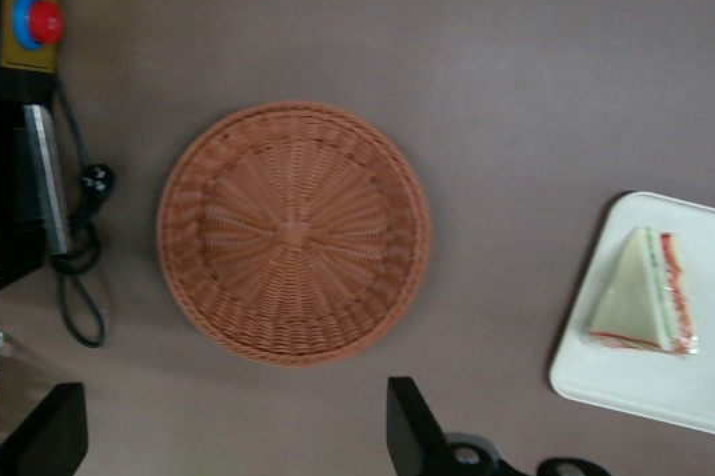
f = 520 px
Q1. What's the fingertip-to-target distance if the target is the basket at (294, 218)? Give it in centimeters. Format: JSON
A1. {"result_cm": 43.6}

